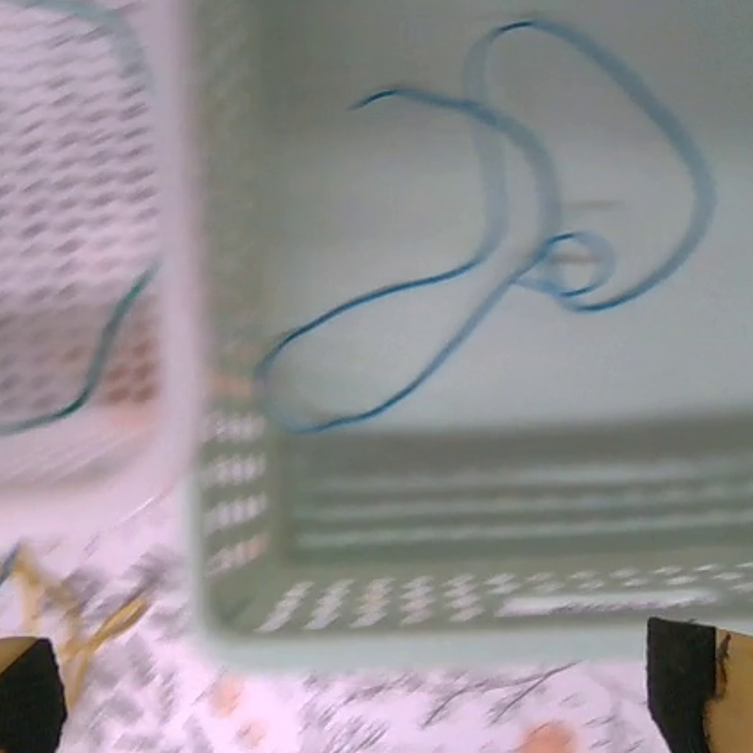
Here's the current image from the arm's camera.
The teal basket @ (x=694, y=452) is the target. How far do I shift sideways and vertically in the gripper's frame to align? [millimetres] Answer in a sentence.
To center the teal basket @ (x=694, y=452) on the tool axis, the gripper moves 134 millimeters to the right and 62 millimeters down.
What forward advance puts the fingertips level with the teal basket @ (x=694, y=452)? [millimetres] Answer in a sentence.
Counting only the direction the gripper points, the teal basket is ahead of the jaw tips by 167 millimeters.
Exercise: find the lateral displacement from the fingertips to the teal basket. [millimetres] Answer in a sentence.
Centering the tool tip on the teal basket calls for a sideways translation of 134 millimeters to the right.
